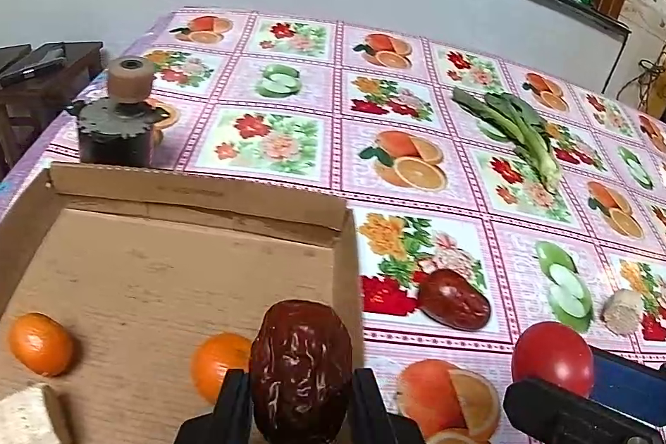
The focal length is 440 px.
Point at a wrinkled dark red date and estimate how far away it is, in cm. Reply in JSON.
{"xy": [300, 376], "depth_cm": 10.8}
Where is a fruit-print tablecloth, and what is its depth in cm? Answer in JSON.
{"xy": [285, 140], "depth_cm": 36.5}
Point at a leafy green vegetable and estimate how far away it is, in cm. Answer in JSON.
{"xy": [517, 133], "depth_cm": 41.0}
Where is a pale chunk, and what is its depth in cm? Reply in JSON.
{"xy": [621, 311], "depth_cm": 25.4}
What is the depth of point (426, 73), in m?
0.500
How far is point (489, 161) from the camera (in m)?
0.391
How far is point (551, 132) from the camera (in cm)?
46.6
